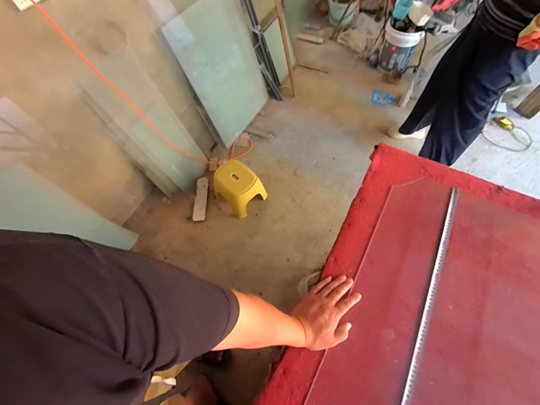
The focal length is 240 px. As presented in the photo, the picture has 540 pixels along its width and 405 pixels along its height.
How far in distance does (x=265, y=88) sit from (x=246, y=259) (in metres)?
1.560

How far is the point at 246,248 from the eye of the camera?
5.191 feet

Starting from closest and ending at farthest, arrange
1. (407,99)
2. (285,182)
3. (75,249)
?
(75,249) → (285,182) → (407,99)

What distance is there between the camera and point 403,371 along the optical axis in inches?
21.21

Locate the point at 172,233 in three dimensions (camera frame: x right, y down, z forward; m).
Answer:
(-0.659, 0.207, 1.645)

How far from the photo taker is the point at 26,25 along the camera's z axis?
888 millimetres

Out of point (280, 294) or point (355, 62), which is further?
point (355, 62)

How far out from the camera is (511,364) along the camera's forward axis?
0.531m

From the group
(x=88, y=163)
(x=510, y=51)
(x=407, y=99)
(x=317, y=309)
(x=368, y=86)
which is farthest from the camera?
(x=368, y=86)

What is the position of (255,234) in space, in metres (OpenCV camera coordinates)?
(-0.096, 0.211, 1.614)

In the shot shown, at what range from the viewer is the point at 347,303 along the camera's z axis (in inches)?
22.85

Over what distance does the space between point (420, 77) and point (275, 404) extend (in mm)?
2327

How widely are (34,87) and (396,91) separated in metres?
2.448

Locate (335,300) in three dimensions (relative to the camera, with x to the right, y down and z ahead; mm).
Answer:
(157, 236, 589)

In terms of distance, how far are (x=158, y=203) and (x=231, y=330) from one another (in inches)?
62.36

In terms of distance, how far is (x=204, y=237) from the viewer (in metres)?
1.640

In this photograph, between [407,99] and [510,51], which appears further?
[407,99]

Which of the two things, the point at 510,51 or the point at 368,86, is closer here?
the point at 510,51

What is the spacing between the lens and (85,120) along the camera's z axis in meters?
1.241

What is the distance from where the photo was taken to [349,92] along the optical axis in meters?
2.216

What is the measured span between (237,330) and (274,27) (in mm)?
2320

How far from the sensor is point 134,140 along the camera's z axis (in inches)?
56.48

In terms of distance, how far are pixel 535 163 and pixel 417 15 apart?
4.807ft
